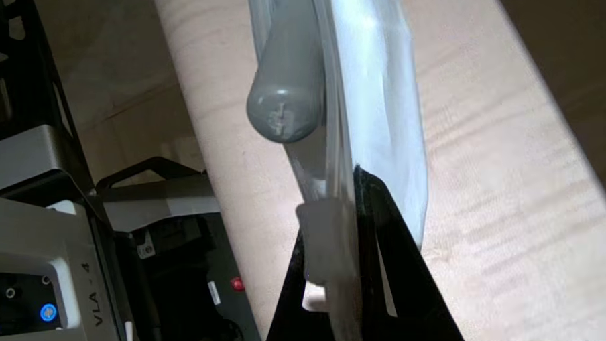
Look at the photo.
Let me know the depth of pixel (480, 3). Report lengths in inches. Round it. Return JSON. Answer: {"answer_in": 11}
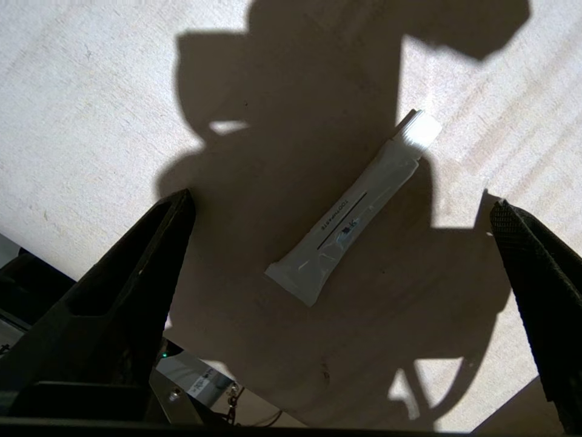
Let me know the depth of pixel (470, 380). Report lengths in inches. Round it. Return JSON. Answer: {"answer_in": 6}
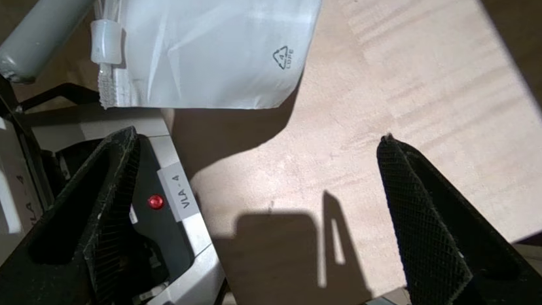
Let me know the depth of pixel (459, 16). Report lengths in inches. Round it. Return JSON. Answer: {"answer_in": 11}
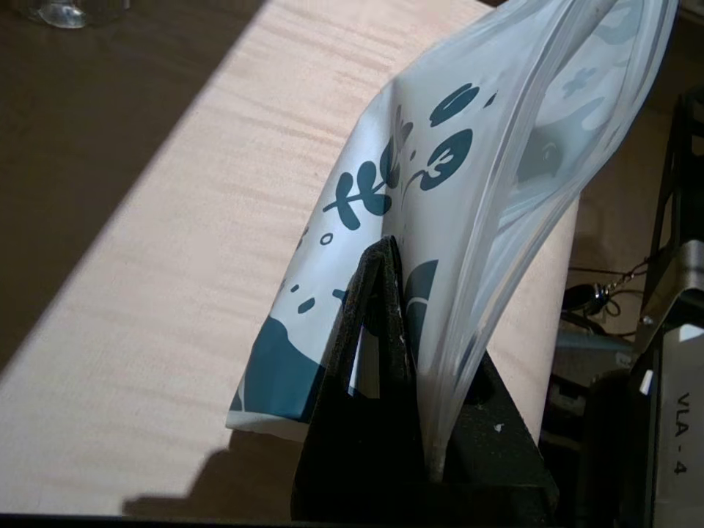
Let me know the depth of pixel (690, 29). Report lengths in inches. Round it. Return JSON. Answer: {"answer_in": 46}
